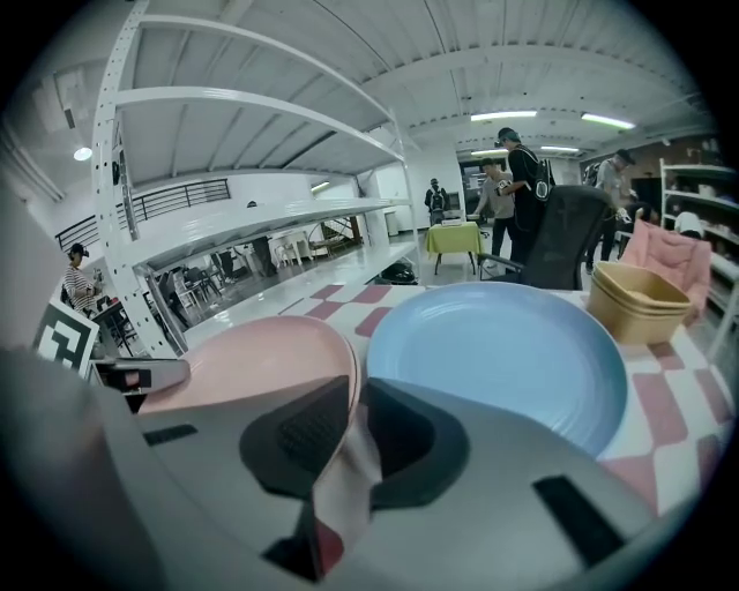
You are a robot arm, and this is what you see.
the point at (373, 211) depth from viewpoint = 1.85 m.
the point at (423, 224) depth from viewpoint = 4.64 m.
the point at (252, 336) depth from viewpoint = 0.21 m.
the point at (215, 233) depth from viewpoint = 0.34 m.
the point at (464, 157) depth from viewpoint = 3.65 m.
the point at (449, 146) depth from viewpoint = 3.46 m.
